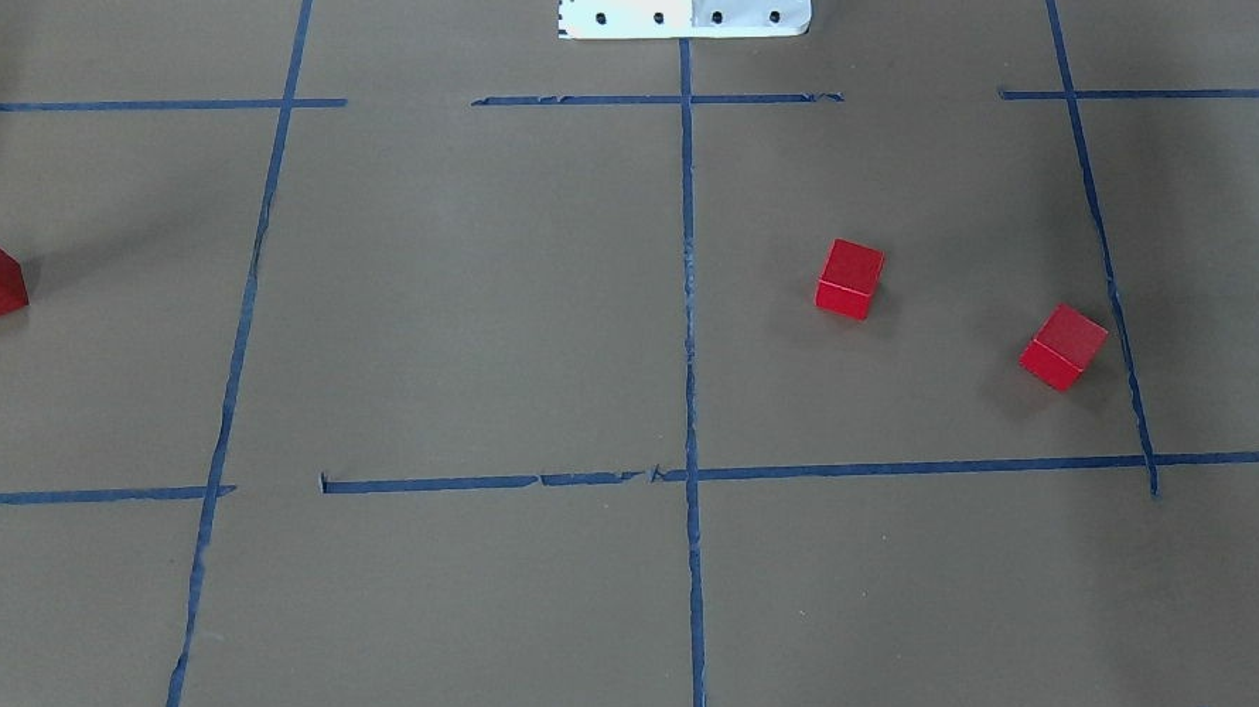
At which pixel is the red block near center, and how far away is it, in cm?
(849, 280), 86.2 cm
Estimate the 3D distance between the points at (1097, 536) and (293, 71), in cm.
89.2
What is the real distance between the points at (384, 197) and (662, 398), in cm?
34.0
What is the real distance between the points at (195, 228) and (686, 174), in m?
0.463
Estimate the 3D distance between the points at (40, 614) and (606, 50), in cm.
70.8
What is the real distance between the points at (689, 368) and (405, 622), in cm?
31.4
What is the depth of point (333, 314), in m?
0.881
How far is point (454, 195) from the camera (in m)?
0.934
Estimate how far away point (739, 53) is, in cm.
102.4
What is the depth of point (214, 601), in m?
0.777
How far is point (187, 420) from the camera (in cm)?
84.0
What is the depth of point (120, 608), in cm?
77.4
